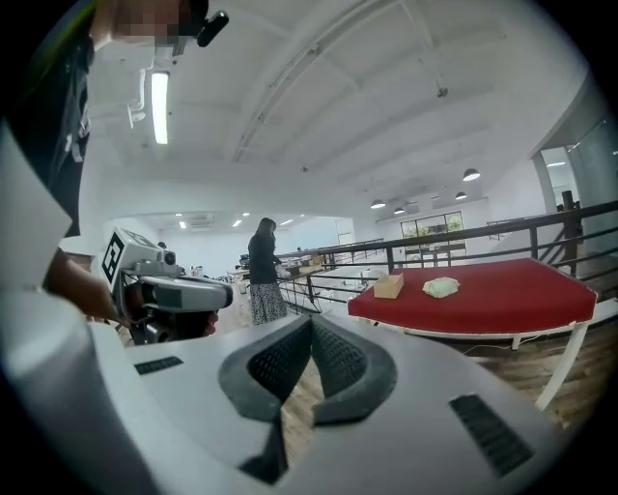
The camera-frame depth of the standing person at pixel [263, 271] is 172 centimetres.
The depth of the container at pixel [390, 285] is 68 centimetres.
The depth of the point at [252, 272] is 172 centimetres.
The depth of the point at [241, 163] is 335 centimetres.
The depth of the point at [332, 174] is 505 centimetres.
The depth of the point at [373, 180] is 545 centimetres.
